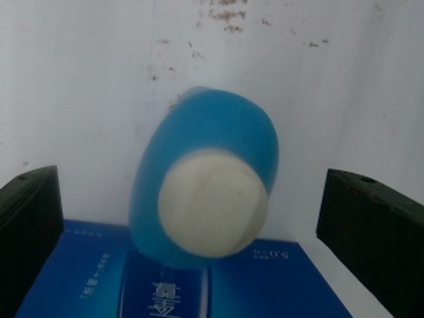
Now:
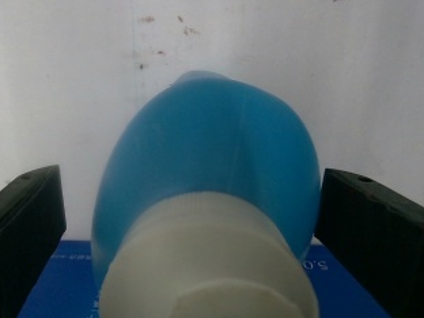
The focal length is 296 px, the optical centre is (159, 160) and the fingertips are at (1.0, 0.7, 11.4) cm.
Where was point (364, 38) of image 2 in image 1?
[331, 77]
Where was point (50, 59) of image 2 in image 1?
[77, 62]
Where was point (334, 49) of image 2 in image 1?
[308, 83]
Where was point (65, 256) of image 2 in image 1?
[70, 231]
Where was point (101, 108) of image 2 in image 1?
[115, 108]
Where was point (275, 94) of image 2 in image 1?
[260, 107]
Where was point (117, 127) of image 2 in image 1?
[127, 126]
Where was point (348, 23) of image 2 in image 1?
[319, 64]
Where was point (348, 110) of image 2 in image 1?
[315, 132]
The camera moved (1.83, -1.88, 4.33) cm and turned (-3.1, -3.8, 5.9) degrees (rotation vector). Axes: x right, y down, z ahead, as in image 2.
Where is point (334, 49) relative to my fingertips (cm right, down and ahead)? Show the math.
Same point in image 1: (308, 83)
Lens distortion: small
With the camera's turn undone = (308, 83) rotated by (3.1, 3.8, -5.9) degrees = (326, 46)
Disparity in x = 326 - 334 = -8 px, too small to triangulate
Estimated depth: about 21.3 cm
Right of the camera: about 12.8 cm
Down from the camera: about -8.1 cm
From the fingertips = (right, down, depth) - fingertips = (12.8, -8.1, 21.3) - (1.0, 0.7, 11.4) = (11.8, -8.8, 9.9) cm
Is that point where the fingertips would close? no
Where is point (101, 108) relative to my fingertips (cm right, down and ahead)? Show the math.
Same point in image 1: (115, 108)
Lens distortion: small
With the camera's turn undone = (115, 108) rotated by (3.1, 3.8, -5.9) degrees = (129, 96)
Disparity in x = 129 - 101 = 28 px
Pixels from centre = 129 - 159 = -30 px
Depth = (focal length * move right - pixels from centre * move ahead) / disparity = (296 * 1.83 - (-30) * 4.33) / 28 = (541.68 - (-129.9)) / 28 = 671.58 / 28 = 24.0 cm
Right of the camera = (x - centre x) * depth / focal length = (101 - 159) * 24.0 / 296 = -4.7 cm
Down from the camera = (y - centre y) * depth / focal length = (108 - 160) * 24.0 / 296 = -4.2 cm
From the fingertips = (right, down, depth) - fingertips = (-4.7, -4.2, 24.0) - (1.0, 0.7, 11.4) = (-5.7, -4.9, 12.6) cm
Is that point where the fingertips would close? no
